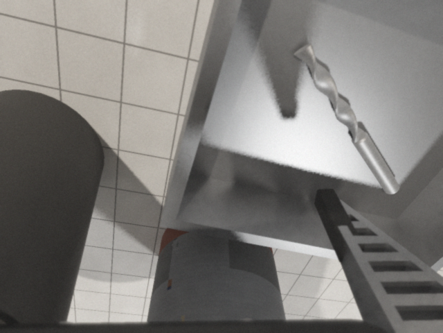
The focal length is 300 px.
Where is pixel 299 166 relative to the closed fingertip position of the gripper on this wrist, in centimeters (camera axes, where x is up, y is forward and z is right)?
(1.2, 2.9, 5.2)

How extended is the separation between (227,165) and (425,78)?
9.2 cm

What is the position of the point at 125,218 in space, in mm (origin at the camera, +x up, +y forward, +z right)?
(-30, 175, -55)

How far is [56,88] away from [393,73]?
141 millimetres

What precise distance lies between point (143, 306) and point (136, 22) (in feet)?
0.652

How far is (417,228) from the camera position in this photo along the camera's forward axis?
160mm

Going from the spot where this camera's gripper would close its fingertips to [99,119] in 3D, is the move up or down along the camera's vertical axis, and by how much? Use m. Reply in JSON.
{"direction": "up", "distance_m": 0.034}

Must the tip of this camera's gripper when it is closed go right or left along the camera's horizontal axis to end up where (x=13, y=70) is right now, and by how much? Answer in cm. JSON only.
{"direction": "left", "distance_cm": 7.2}

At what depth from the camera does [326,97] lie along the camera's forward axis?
130mm

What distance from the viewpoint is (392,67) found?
4.85 inches

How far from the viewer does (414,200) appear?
0.166m

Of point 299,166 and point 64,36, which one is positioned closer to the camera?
point 64,36

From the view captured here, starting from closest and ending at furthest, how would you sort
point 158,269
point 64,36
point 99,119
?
point 64,36 → point 99,119 → point 158,269

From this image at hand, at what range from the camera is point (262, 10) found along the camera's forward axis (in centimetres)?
11.0

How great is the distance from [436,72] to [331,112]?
1.70 inches

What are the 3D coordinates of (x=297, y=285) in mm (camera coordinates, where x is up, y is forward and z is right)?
(-86, 218, 55)

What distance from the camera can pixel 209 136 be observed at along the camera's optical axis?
14.0 cm

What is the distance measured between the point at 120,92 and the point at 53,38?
3.1 centimetres

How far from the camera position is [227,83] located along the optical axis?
0.412ft

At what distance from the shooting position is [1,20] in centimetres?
11.3

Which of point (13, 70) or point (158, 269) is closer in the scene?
point (13, 70)

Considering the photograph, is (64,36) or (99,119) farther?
(99,119)

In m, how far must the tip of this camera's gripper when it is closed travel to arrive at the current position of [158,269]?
0.058

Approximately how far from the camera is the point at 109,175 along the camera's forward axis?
15.6 centimetres

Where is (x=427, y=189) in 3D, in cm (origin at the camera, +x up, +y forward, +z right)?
(-1.2, 16.0, 10.9)

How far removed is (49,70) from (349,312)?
25.9cm

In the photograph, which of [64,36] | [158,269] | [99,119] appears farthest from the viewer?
[158,269]
